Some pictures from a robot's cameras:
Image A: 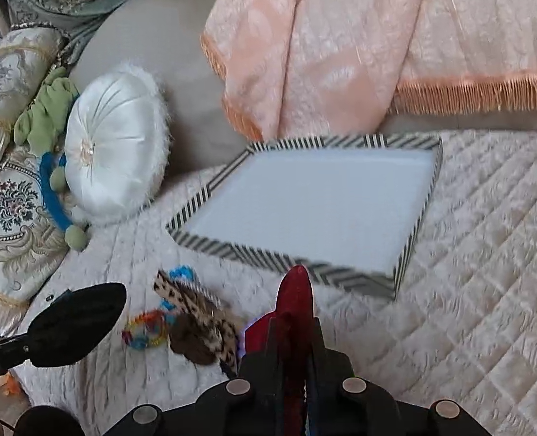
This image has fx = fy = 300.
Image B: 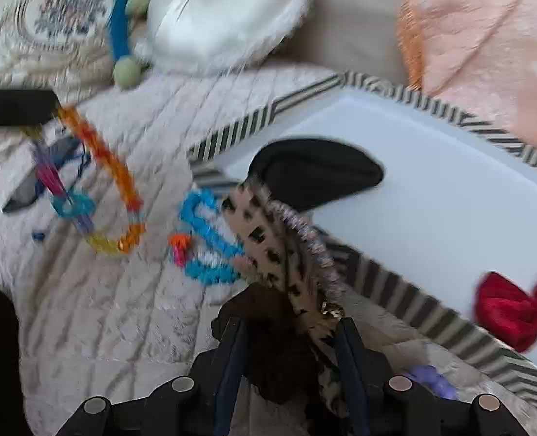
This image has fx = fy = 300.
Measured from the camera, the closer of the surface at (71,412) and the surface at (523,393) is the surface at (523,393).
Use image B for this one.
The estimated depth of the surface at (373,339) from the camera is 14.4 centimeters.
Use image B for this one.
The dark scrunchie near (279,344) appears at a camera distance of 12.0 centimeters.
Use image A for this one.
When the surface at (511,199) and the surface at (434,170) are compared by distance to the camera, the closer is the surface at (511,199).
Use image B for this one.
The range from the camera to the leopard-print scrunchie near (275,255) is 13.4 centimeters.
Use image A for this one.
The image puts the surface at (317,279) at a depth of 26.9 centimeters.
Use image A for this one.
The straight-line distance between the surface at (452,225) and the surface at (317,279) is 15.0 centimeters.
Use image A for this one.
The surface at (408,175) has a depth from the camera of 34.7 centimeters.
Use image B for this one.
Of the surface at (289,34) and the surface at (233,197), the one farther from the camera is the surface at (289,34).
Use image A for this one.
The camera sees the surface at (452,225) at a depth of 26.2 centimeters.
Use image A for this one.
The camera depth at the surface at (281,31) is 43.2 centimeters.
